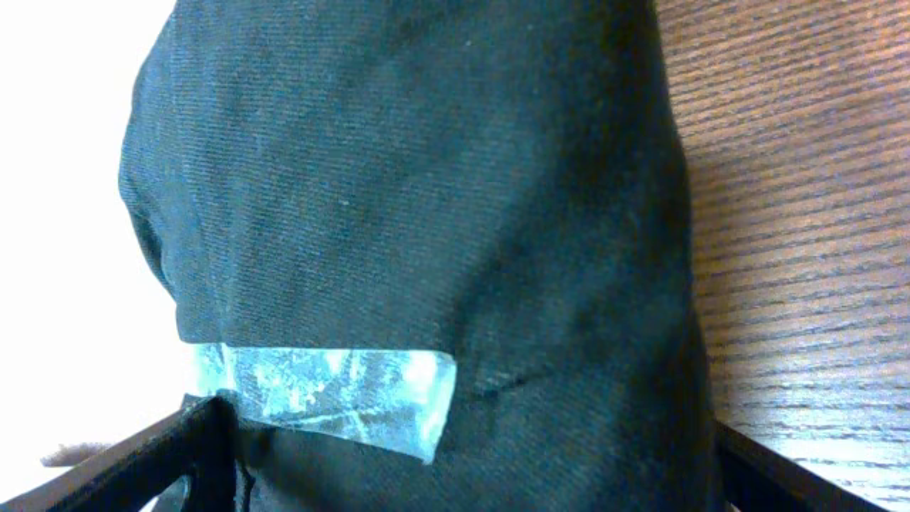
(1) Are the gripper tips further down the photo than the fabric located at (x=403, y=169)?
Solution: Yes.
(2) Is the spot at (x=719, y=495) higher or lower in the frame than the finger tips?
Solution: The spot at (x=719, y=495) is lower in the frame.
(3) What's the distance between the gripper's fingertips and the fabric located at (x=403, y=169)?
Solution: The gap is 54 millimeters.
